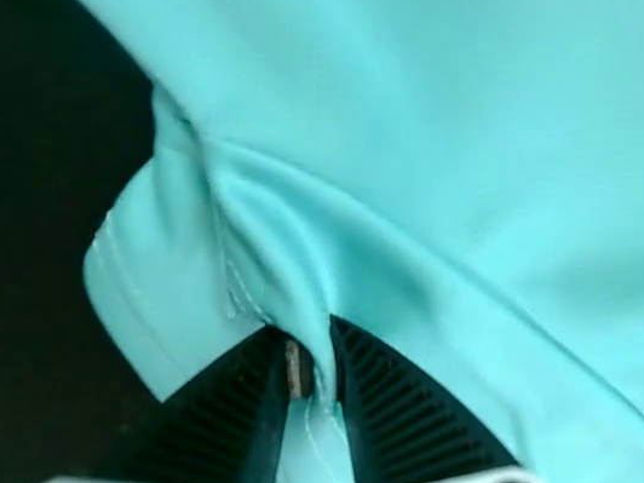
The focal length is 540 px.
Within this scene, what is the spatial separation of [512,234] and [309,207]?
4.7 cm

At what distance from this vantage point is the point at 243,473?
0.279 ft

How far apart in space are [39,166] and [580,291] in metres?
0.129

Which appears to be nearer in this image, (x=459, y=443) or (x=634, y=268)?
(x=459, y=443)

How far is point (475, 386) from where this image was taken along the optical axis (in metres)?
0.139

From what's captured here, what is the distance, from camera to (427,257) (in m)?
0.126

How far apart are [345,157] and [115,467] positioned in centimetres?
7.3

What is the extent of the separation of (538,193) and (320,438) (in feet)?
0.269

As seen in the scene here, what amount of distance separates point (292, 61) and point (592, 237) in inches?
3.10

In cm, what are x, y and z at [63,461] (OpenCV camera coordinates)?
(-7.5, 6.4, 16.5)

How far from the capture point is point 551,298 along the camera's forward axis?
130 millimetres

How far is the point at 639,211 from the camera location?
0.121m

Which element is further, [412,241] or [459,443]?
[412,241]

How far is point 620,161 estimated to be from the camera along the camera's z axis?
0.384 ft

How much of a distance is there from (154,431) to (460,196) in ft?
0.255

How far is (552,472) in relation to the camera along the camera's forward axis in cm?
14.7

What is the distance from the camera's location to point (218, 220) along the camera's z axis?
4.92 inches

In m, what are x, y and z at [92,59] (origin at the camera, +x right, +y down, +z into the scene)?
(-0.047, -0.037, 0.116)

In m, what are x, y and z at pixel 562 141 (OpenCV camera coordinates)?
(0.052, -0.022, 0.116)

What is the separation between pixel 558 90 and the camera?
112 millimetres
